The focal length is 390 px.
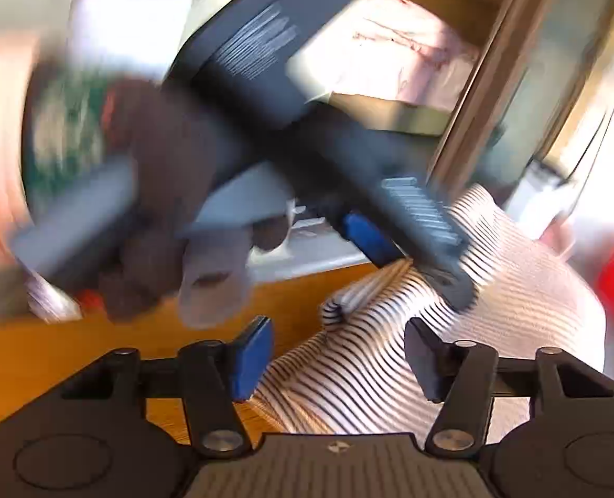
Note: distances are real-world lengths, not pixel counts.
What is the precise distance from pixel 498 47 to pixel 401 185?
1317 millimetres

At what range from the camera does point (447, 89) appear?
1.880 meters

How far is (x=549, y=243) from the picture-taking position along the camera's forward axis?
161.6cm

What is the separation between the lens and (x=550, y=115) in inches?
66.17

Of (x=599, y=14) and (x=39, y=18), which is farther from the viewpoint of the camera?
(x=599, y=14)

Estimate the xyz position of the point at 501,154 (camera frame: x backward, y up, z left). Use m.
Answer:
(-1.898, 0.516, -1.052)

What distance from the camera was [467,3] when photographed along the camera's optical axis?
8.088ft

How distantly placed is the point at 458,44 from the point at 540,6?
682mm

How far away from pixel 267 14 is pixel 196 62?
3.0 centimetres

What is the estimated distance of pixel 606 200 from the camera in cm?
156.2

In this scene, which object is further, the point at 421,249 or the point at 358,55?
the point at 358,55

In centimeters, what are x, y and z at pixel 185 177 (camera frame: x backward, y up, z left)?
(-14.2, 2.7, 4.6)

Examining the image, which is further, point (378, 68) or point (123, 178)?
point (378, 68)

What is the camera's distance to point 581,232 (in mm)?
1700

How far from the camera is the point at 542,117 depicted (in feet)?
5.600

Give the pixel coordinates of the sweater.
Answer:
(526,297)

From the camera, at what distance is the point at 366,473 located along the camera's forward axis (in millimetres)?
51

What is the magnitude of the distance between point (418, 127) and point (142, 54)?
1.999 meters
